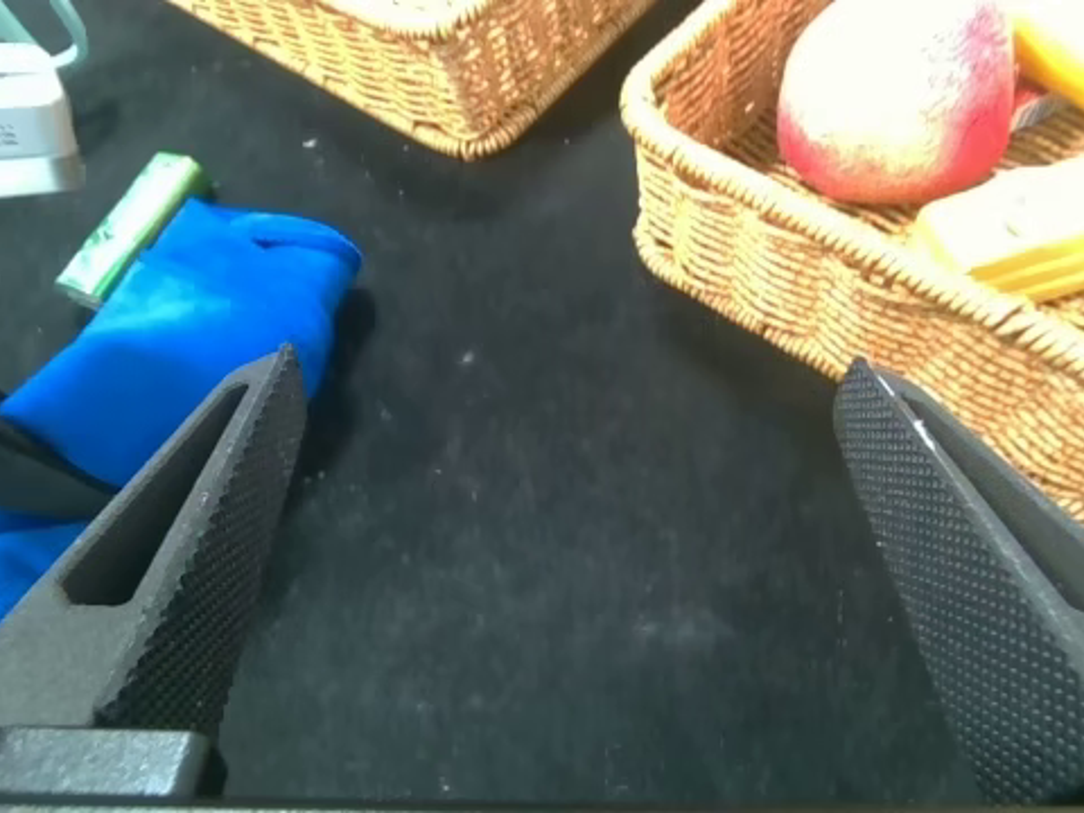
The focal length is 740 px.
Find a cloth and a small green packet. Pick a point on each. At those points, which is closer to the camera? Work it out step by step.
Cloth: pixel (136, 339), depth ≈ 24.7 cm
Small green packet: pixel (132, 222), depth ≈ 33.3 cm
Depths: 24.7 < 33.3
Answer: cloth
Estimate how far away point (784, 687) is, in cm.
20.6
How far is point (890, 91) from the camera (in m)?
0.223
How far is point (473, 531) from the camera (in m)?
0.248
